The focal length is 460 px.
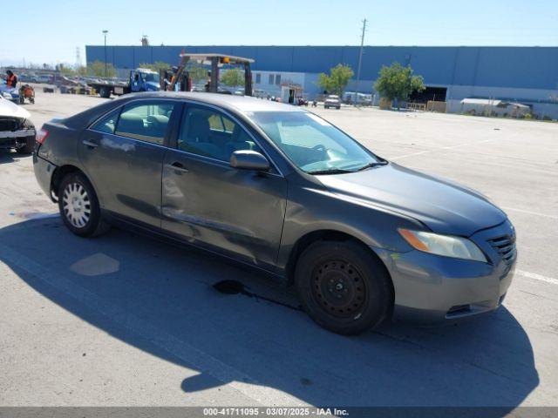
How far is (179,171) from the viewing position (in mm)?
4027

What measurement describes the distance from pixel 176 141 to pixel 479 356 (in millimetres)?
3002

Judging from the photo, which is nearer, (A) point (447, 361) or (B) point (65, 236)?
(A) point (447, 361)

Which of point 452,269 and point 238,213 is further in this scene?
point 238,213

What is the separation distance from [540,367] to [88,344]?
3088mm

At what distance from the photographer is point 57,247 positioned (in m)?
4.71

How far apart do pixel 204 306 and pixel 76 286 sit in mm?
1152

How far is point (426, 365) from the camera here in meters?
3.12

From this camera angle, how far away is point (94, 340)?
10.3 feet

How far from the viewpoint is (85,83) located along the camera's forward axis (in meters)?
48.5

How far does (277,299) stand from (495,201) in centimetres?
575

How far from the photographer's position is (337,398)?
2.72 m

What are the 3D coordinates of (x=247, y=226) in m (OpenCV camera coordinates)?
(-0.25, 0.14, 3.67)

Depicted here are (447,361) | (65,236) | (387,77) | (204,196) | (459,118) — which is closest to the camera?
(447,361)

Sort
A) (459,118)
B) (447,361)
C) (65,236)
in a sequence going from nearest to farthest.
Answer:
(447,361), (65,236), (459,118)

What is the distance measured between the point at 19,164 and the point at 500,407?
888cm

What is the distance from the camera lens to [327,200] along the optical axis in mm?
3303

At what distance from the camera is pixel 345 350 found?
321 cm

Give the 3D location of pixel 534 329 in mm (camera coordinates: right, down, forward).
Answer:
(2032, 962, 3658)

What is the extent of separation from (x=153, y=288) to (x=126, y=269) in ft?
1.65

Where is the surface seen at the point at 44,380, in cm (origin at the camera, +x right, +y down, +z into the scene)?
(-139, 101, 272)

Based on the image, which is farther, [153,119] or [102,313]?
[153,119]

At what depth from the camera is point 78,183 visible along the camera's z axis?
4.89m
